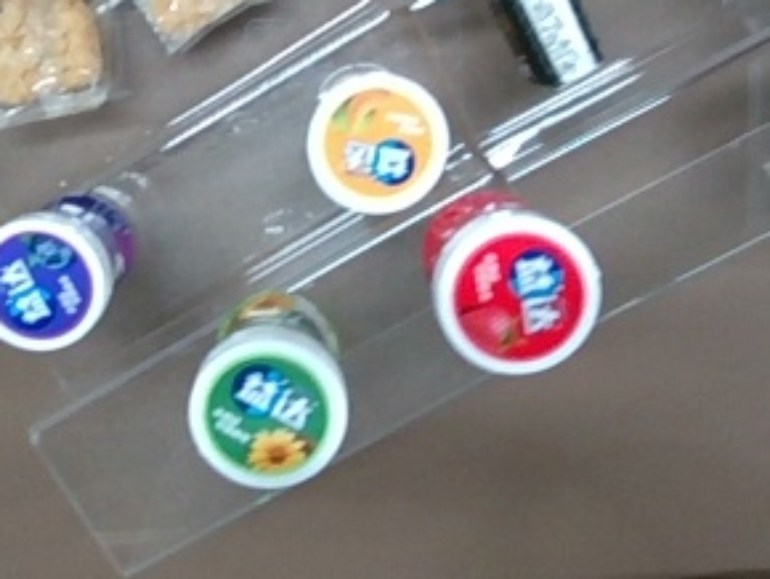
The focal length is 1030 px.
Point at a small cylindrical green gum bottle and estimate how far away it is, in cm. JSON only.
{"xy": [272, 402], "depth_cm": 35.3}
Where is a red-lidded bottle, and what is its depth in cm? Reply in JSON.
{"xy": [516, 290], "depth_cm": 34.4}
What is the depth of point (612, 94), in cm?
55.4
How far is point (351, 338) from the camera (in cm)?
58.5
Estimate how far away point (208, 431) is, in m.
0.356
